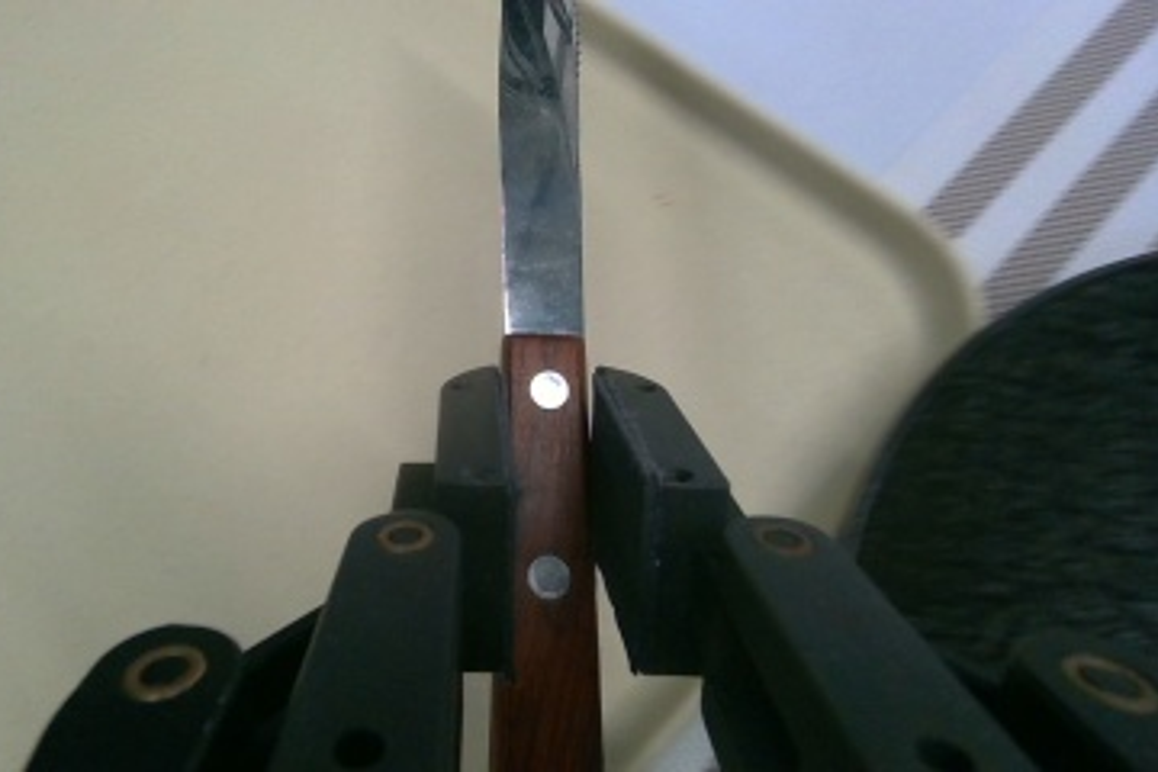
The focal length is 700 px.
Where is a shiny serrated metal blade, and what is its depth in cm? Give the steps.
Position in the image: (542, 181)
Endpoints: (504, 167), (578, 166)
Apparent size = √((578 - 504)² + (167 - 166)²) = 74 px
Real size ≈ 1.2 cm
Distance = focal length · real size / apparent size = 700 · 1.2 / 74 = 11.4 cm
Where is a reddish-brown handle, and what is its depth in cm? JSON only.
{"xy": [545, 699], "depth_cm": 8.4}
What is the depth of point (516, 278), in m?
0.10
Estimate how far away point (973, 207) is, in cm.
18.0
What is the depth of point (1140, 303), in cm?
14.6
